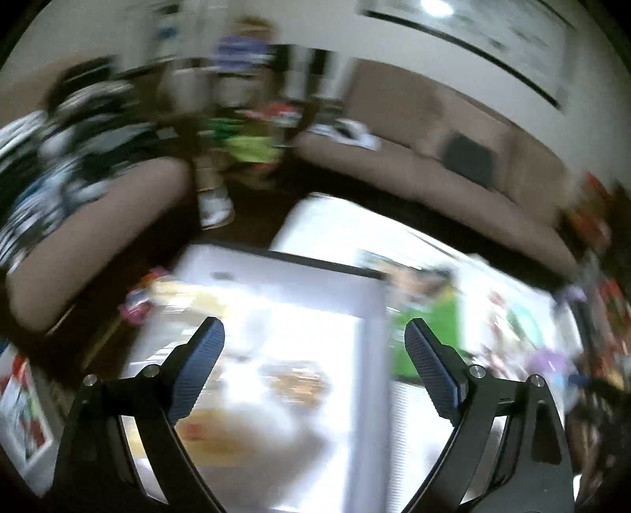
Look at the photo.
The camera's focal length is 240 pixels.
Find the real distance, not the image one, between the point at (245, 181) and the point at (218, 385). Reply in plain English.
Somewhere around 135 cm.
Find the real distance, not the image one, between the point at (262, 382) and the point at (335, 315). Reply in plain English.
Somewhere around 17 cm.
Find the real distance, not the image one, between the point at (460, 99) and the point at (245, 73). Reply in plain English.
Somewhere around 141 cm.
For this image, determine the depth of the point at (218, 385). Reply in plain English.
About 23 cm.
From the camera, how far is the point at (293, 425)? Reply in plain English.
24 cm, roughly.
